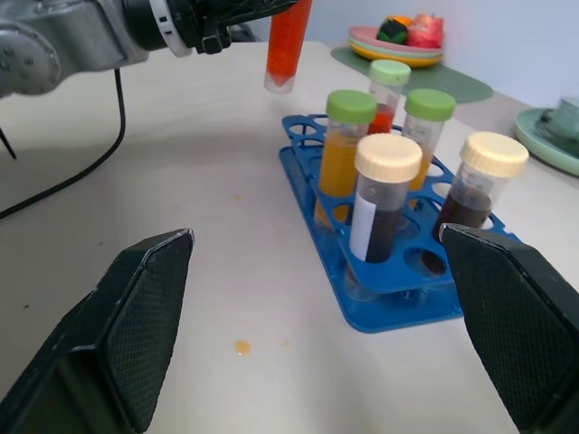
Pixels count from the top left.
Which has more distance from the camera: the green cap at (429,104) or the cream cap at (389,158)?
The green cap is further away.

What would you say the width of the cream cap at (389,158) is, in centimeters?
Approximately 3.3 centimeters.

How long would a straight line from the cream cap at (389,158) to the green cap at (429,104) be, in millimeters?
About 97 millimeters apart.

